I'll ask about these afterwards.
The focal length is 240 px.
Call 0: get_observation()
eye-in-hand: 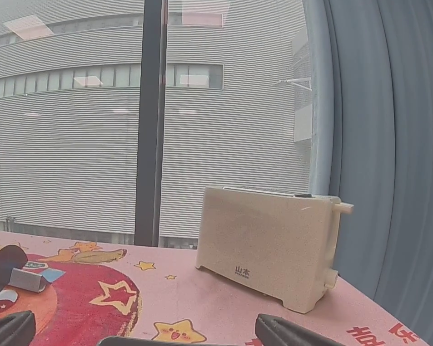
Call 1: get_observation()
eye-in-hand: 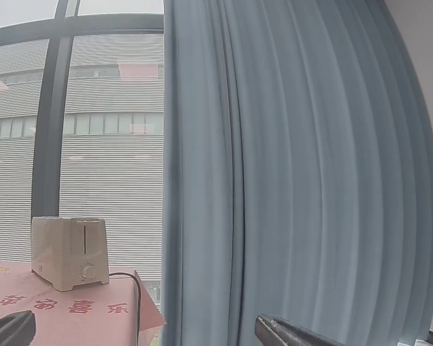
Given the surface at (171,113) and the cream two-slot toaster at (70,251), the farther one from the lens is the surface at (171,113).
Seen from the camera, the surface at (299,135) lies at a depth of 57.5 centimetres.
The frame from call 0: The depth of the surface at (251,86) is 90.6 centimetres.
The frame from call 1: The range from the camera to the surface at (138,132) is 66.3 centimetres.
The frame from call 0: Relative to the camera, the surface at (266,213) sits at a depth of 38.0 centimetres.
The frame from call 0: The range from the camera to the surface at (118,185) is 87.4 centimetres.
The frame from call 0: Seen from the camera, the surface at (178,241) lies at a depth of 88.3 centimetres.
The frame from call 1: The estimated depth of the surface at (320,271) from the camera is 53.5 centimetres.
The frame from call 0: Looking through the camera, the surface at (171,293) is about 34.4 centimetres away.
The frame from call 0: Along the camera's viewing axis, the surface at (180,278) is 40.4 centimetres out.
